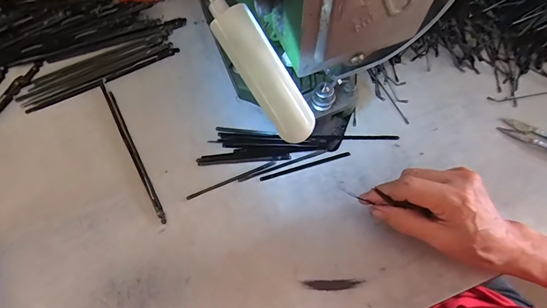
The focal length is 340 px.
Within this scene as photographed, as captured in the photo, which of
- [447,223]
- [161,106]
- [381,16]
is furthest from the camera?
[161,106]

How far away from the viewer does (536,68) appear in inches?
15.23

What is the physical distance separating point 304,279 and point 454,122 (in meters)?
0.239

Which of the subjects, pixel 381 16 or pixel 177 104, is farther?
pixel 177 104

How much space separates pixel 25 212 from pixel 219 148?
0.209m

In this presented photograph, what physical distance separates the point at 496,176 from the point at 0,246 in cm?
51.6

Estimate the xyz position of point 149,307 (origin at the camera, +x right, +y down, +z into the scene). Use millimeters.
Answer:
(-116, 143, 313)

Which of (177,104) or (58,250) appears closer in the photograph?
(58,250)

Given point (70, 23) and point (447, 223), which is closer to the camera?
point (447, 223)

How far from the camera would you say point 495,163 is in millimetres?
360

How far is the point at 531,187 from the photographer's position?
1.148ft

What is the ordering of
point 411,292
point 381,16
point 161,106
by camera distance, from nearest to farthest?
point 381,16 < point 411,292 < point 161,106

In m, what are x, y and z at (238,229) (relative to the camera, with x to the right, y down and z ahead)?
(-0.036, 0.077, 0.338)

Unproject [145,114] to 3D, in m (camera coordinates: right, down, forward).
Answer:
(-0.147, -0.045, 0.384)

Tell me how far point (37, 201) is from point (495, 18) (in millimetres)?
549

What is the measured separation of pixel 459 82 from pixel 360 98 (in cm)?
12.2

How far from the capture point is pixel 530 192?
13.74 inches

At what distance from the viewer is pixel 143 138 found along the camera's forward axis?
375 millimetres

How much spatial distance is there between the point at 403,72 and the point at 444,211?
0.186m

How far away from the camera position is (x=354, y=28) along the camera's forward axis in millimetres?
195

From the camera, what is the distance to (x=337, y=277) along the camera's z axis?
0.322 meters

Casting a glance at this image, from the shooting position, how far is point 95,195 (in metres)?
0.351

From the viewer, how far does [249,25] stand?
0.180 meters
